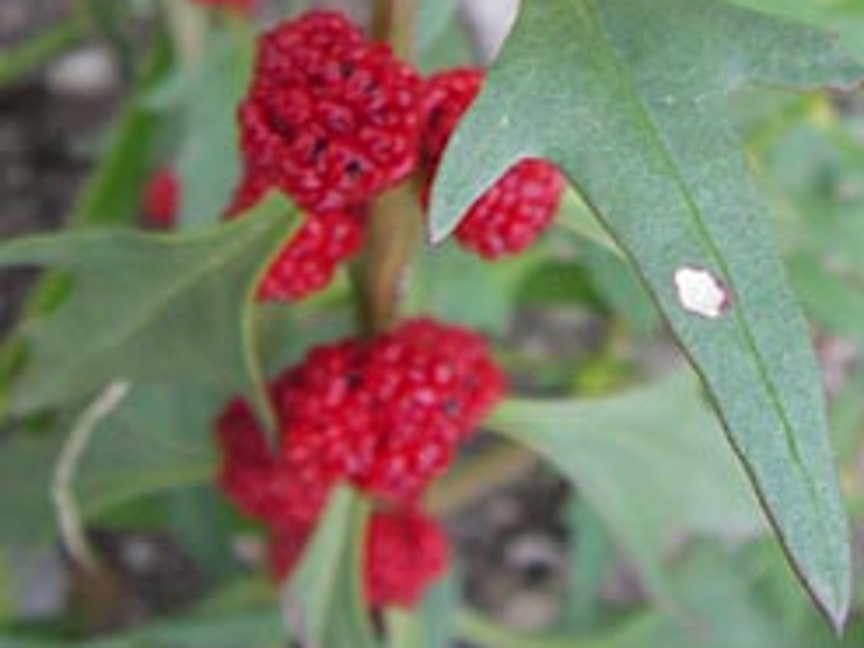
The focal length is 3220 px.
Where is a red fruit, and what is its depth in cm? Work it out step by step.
Location: (362, 446)
Edges: (271, 534), (477, 334)
Span in pixels = √((477 − 271)² + (534 − 334)²) = 287 px
Actual span ≈ 1.6 cm
Distance from the camera = focal length × actual span ÷ span in pixels = 3220 × 1.6 ÷ 287 = 18.0 cm
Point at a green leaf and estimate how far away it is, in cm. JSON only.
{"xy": [669, 187], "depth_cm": 14.9}
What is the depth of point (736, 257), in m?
0.147
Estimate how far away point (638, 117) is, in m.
0.151
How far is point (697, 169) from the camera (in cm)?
14.9
